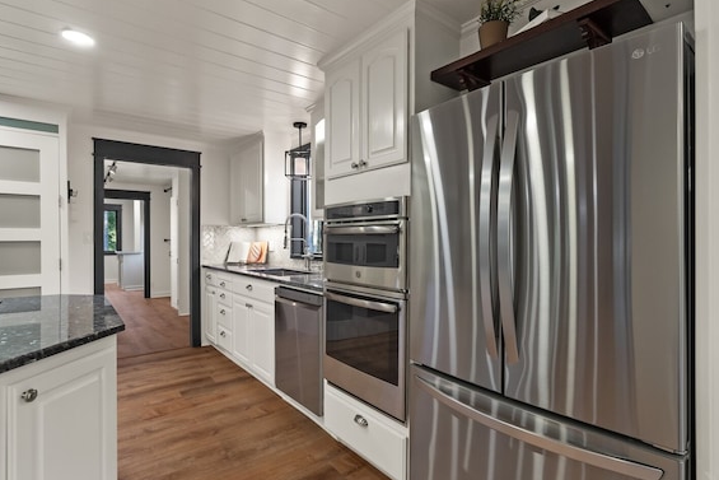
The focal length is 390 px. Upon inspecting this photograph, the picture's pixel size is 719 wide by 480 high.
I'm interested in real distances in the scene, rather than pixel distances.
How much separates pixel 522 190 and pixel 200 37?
190 centimetres

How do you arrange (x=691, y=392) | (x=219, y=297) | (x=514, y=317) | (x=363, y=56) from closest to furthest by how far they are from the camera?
1. (x=691, y=392)
2. (x=514, y=317)
3. (x=363, y=56)
4. (x=219, y=297)

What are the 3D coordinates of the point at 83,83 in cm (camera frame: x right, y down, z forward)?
(-196, -111, 273)

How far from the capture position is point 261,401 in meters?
2.90

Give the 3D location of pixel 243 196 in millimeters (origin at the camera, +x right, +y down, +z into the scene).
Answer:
(-1260, -473, 4215)

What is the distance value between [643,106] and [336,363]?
181cm

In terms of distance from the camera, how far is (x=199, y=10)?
1836 millimetres

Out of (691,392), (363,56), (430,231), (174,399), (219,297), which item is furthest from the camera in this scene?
(219,297)

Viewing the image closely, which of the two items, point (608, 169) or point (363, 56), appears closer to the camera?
point (608, 169)

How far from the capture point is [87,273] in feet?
12.4

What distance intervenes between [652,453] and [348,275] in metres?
1.40

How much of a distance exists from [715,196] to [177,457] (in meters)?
2.54

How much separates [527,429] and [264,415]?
2002mm

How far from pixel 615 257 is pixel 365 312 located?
120 centimetres

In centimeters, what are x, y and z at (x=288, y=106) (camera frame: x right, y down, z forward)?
(-59, -111, 320)

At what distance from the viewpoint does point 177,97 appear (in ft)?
9.92

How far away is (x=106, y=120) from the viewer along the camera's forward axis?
3597 millimetres

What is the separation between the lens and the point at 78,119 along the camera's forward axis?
3529mm

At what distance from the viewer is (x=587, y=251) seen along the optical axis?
104cm

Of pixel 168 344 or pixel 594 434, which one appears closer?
pixel 594 434

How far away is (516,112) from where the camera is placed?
1200mm

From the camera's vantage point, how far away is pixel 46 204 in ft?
10.1

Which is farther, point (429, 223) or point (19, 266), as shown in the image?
point (19, 266)
